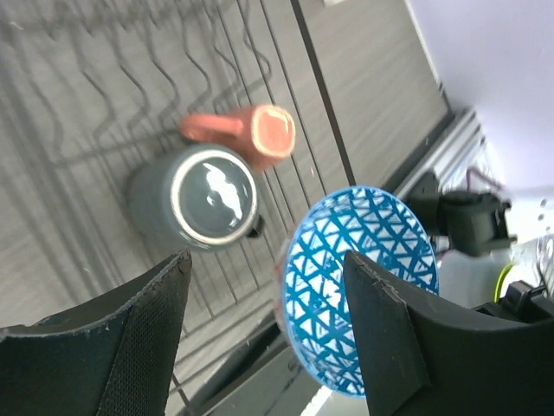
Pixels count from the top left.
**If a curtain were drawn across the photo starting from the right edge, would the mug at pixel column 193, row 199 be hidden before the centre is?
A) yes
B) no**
B

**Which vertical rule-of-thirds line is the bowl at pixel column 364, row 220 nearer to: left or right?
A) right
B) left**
A

